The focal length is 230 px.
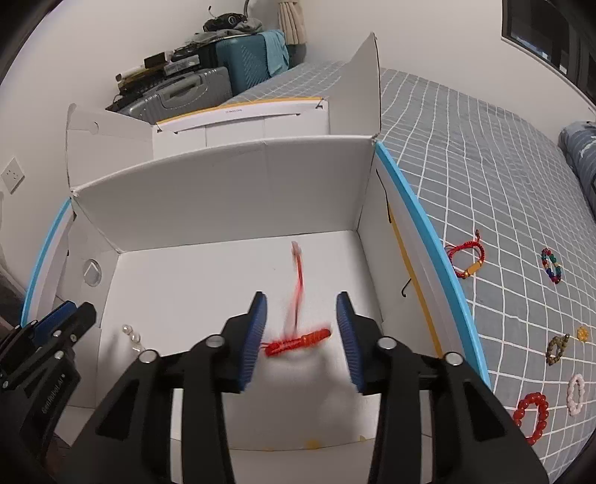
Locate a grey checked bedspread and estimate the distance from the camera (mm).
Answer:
[484,178], 371 mm

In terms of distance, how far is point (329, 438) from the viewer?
136 millimetres

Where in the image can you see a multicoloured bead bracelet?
(552, 266)

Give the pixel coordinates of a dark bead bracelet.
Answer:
(557, 348)

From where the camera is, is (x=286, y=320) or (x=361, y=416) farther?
(x=286, y=320)

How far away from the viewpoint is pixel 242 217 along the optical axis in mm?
229

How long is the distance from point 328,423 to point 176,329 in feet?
0.547

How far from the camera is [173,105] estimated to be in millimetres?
544

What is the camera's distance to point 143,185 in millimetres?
177

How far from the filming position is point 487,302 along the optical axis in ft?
0.649

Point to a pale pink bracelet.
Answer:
[577, 394]

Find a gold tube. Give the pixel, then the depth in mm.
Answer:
(474,268), 223 mm

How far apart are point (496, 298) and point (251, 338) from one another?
0.278m

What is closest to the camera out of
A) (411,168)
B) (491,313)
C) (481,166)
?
(491,313)

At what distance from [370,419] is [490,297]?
193mm

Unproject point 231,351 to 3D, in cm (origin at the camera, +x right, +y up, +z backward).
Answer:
(-2.7, -4.0, -7.5)

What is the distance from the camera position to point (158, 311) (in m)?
0.203

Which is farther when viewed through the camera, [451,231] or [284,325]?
[451,231]

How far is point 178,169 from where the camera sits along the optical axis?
0.172 meters

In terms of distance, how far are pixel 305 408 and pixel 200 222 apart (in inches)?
8.15

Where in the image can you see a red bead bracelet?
(532, 417)

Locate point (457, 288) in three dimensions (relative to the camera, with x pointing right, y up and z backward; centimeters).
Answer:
(7.6, -2.3, -9.4)

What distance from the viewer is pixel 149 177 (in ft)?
0.563
